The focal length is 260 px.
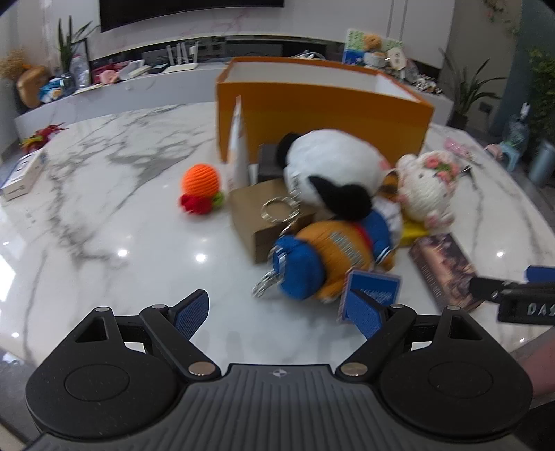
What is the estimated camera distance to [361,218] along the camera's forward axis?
174 mm

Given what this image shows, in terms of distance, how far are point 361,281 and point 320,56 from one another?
166.9 centimetres

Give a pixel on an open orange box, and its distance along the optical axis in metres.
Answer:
[326,108], 0.243 metres

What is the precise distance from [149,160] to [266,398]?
32.4 cm

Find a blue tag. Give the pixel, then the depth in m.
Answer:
[373, 287], 0.153 m

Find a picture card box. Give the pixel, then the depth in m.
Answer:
(444,266), 0.193 m

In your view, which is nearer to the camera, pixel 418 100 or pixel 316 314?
pixel 316 314

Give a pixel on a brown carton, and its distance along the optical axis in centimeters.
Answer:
(263, 215), 18.7 centimeters

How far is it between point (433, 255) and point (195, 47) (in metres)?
1.704

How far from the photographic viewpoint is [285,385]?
0.177ft

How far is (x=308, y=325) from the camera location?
0.173m

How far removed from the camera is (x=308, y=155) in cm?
17.3

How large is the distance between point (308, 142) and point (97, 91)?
158.3cm

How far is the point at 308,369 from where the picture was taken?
0.060 meters

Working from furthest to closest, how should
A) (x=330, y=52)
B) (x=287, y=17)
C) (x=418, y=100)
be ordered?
(x=330, y=52), (x=287, y=17), (x=418, y=100)

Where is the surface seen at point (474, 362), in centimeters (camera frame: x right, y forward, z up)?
(5.5, 5.0, -3.7)

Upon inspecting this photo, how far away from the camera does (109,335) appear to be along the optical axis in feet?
0.217

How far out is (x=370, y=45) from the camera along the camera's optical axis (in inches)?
52.08

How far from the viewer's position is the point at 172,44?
1.203 m

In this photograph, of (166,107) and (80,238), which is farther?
(166,107)

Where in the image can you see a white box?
(24, 173)

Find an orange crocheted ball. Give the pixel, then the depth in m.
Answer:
(201, 188), 0.223 m

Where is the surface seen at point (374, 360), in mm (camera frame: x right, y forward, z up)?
(27, 63, -36)
